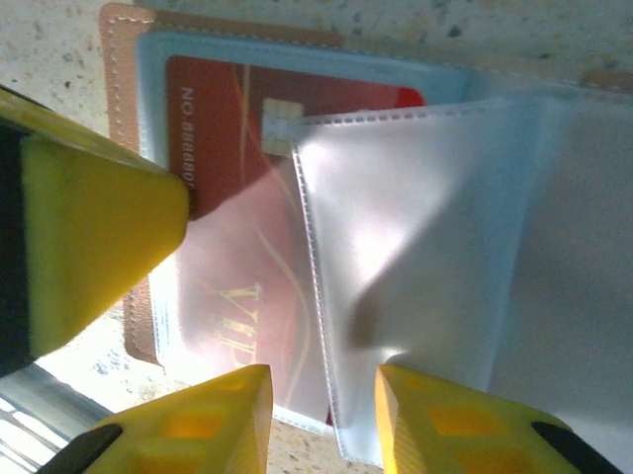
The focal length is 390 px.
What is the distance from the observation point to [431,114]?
0.223 feet

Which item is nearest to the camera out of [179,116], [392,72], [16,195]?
[16,195]

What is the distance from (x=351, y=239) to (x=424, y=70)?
3.5cm

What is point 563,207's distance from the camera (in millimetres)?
67

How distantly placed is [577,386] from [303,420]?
0.07 meters

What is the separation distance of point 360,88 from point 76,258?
0.185 feet

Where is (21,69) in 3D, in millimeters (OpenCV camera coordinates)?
(-85, -49, 109)

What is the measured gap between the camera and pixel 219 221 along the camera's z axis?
0.10m

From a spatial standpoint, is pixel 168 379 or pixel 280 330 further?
pixel 168 379

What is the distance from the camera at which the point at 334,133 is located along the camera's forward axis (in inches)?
2.97

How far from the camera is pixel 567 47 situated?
2.62 inches

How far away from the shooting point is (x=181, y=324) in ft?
0.37

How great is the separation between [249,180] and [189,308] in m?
0.04

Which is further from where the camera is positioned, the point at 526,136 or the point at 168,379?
the point at 168,379

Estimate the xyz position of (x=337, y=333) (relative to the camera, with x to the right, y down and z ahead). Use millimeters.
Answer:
(5, 22, 91)

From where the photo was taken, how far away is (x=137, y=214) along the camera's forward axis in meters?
0.07

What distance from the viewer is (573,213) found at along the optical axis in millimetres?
67

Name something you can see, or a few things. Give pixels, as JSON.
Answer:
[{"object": "clear pocket leaf", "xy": [415, 247]}]
